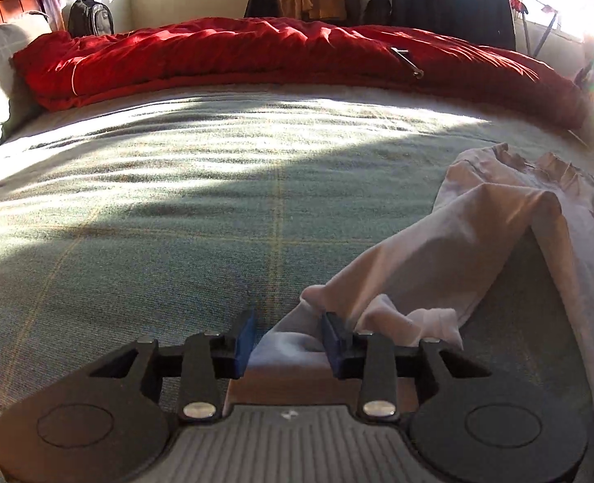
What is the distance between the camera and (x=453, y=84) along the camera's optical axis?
0.61 m

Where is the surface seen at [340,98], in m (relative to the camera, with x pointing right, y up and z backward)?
(0.080, 0.258, -0.506)

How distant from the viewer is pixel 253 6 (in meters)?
1.26

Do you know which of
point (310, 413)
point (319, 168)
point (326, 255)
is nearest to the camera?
point (310, 413)

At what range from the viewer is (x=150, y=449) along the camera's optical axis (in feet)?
0.14

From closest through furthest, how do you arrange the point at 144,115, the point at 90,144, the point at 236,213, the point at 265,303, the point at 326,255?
the point at 265,303, the point at 326,255, the point at 236,213, the point at 90,144, the point at 144,115

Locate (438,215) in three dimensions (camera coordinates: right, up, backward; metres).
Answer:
(0.088, 0.016, -0.175)

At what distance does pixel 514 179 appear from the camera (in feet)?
0.83

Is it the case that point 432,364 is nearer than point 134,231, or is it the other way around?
point 432,364

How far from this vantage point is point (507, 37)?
1.16 meters

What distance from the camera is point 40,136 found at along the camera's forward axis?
1.392ft

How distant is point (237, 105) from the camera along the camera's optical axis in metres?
0.44

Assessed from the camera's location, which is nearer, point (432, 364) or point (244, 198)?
point (432, 364)

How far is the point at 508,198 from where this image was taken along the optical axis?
188 mm

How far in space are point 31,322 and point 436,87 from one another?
0.81 metres

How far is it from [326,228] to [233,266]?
73 millimetres

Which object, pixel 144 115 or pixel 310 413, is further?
pixel 144 115

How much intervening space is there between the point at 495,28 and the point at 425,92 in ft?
4.57

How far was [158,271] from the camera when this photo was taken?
0.18m

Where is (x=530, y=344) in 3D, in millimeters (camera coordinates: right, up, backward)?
(151, -65, -146)

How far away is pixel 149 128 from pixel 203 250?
284 mm

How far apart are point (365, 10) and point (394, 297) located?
2.04 m

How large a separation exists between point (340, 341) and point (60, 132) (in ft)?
1.97
